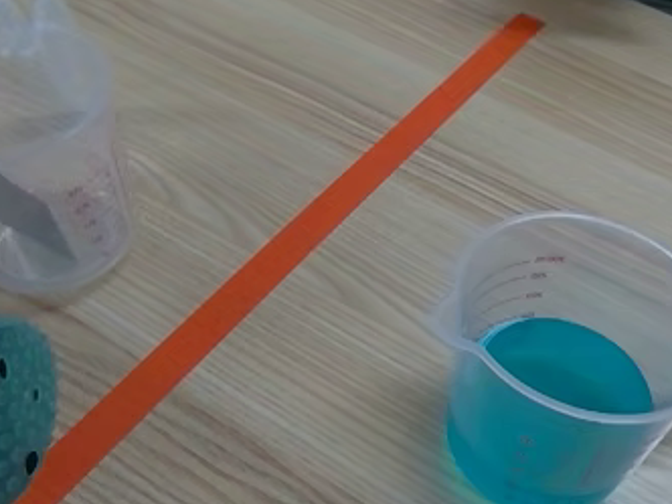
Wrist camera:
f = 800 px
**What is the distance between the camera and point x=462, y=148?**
It's 434 millimetres away.

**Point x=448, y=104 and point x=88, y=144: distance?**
They're about 214 millimetres apart.

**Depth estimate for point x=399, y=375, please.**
It's about 341 millimetres away.

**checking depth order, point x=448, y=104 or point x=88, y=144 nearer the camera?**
Closer: point x=88, y=144

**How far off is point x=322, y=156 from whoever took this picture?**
Approximately 432 millimetres.

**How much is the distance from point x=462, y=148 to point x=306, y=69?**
Looks like 107 millimetres.

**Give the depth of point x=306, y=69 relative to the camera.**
Looks like 479 millimetres.

